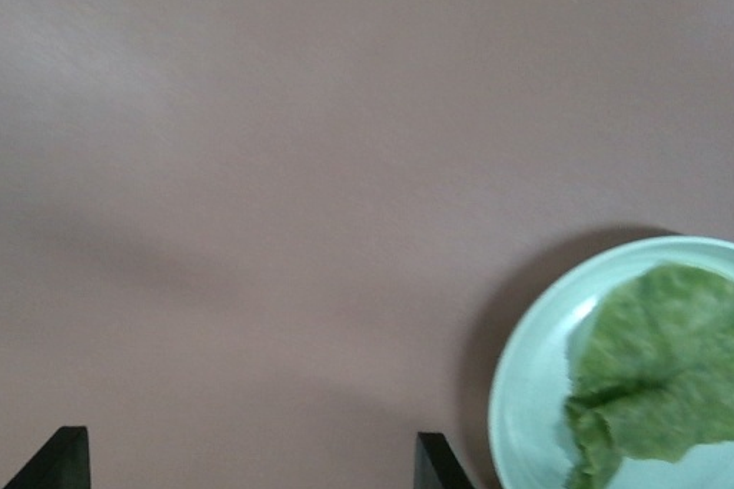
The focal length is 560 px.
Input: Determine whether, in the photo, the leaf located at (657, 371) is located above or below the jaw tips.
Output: Above.
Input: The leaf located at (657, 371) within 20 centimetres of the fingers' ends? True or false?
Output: False.
